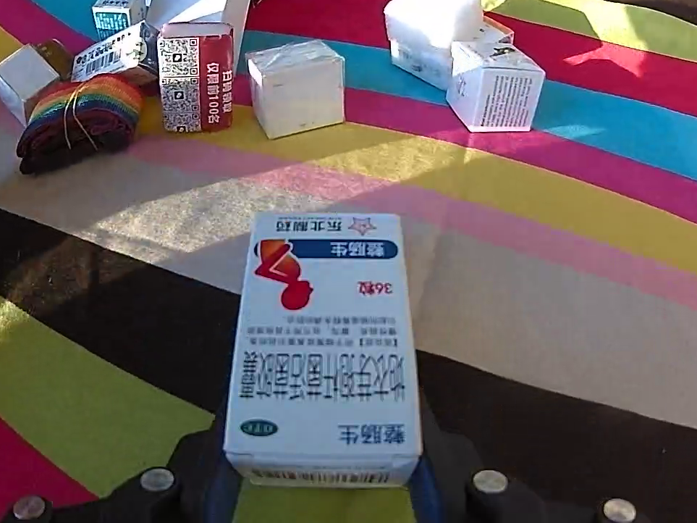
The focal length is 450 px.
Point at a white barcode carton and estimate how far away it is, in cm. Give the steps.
Pixel: (325, 390)
Endpoints: (234, 349), (414, 350)
Size in pixels = sqrt((414 - 234)**2 + (350 - 349)**2) = 180 px
Actual size ~ 4.0 cm
Distance from the camera = focal length * actual size / size in pixels = 450 * 4.0 / 180 = 10.0 cm
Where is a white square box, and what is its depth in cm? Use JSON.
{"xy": [297, 82], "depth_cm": 21.1}
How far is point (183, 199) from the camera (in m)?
0.197
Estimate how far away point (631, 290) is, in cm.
15.5
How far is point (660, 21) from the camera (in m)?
0.234
